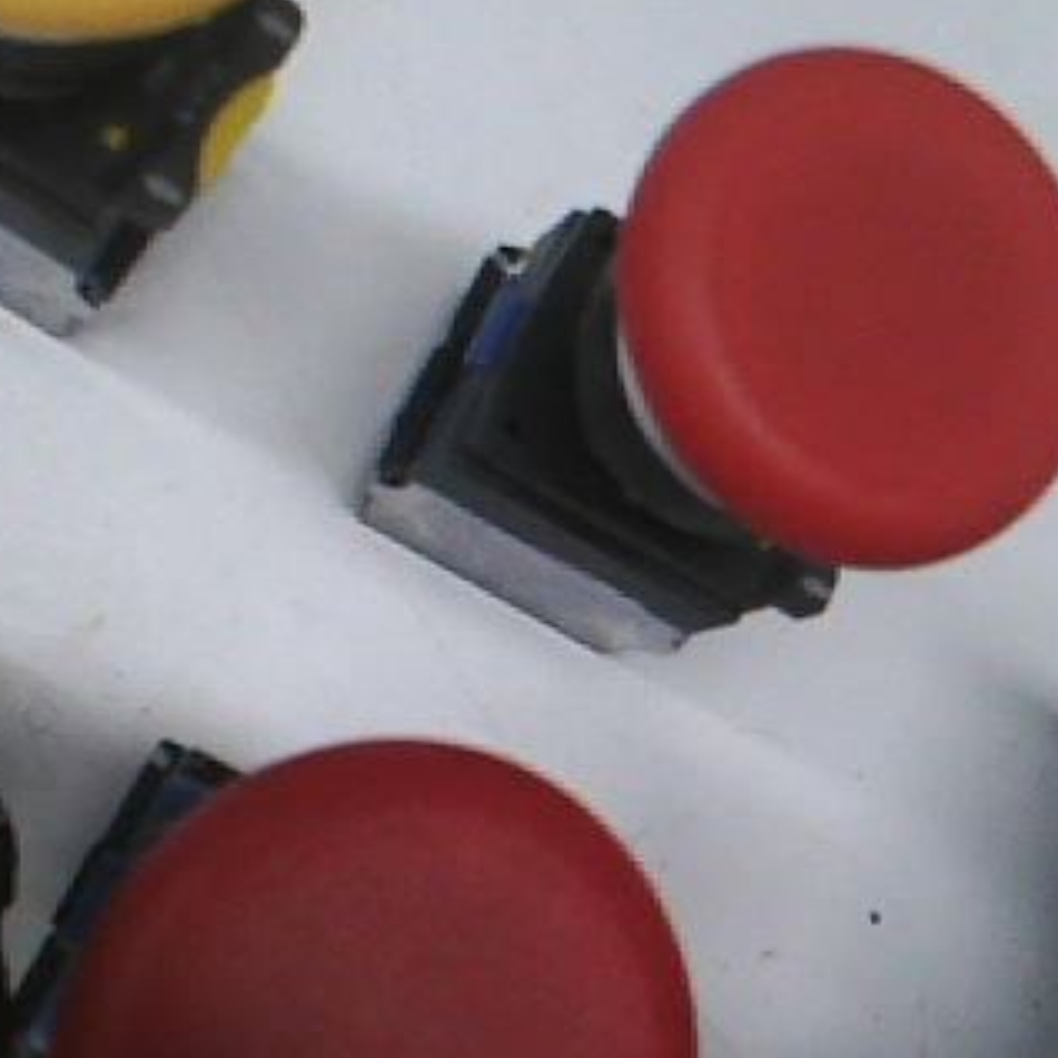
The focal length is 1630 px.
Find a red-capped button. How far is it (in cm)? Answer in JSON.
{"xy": [852, 255], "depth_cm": 11.7}
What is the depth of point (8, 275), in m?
0.159
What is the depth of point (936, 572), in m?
0.205
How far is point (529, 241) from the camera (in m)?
0.192
